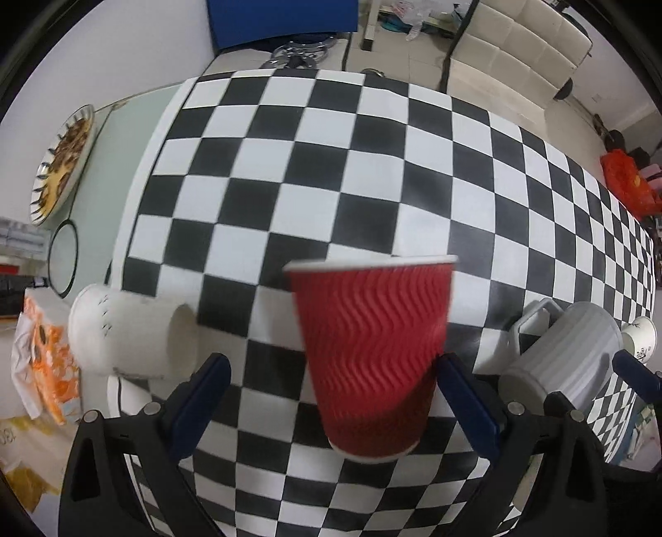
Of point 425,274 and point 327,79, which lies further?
point 327,79

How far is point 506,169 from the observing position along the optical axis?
0.185 m

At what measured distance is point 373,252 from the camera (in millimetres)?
178

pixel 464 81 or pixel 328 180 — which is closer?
pixel 328 180

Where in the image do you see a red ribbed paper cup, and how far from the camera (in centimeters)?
(372, 351), 10.2 centimeters

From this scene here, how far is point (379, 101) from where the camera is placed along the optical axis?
186 millimetres

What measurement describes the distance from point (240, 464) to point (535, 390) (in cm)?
23.7

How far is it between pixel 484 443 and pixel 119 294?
0.714ft

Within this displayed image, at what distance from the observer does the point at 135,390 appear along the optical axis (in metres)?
0.168

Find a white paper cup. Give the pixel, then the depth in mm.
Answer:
[128,339], 116 mm

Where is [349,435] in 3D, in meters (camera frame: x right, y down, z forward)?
(0.009, 0.080, 0.113)

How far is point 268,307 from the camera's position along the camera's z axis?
0.175 metres

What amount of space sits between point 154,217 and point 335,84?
204mm

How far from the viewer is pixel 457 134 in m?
0.186

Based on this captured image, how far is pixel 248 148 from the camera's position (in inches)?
7.15

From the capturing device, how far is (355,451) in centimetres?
11.4

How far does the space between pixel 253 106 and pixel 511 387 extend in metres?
0.323

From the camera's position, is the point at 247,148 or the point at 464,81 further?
the point at 464,81

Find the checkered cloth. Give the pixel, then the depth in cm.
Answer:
(331, 165), 18.1 cm

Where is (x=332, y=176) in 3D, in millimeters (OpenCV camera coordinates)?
(0, -77, 181)
